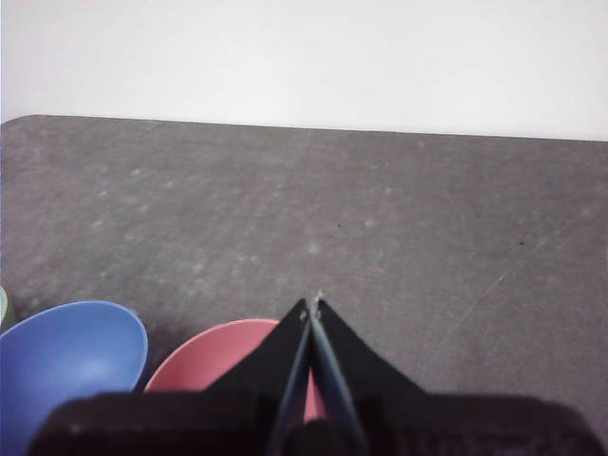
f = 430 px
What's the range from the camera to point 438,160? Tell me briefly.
Around 0.681 m.
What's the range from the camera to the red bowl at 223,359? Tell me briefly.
Around 0.364 m.
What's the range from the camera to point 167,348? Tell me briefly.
Around 0.431 m.
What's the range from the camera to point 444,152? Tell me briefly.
Around 0.700 m.
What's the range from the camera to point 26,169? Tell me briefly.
Around 0.735 m.
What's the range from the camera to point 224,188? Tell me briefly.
Around 0.653 m.
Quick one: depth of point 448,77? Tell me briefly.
Close to 0.698 m.
